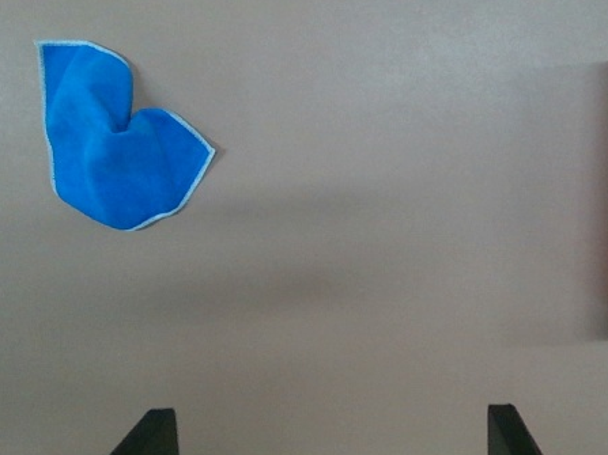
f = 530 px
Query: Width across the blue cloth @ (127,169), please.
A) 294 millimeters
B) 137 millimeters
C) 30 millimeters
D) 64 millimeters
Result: B)
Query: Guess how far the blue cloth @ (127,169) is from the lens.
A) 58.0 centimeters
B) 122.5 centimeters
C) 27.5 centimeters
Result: A)
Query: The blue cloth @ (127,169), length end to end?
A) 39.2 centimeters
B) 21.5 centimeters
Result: B)
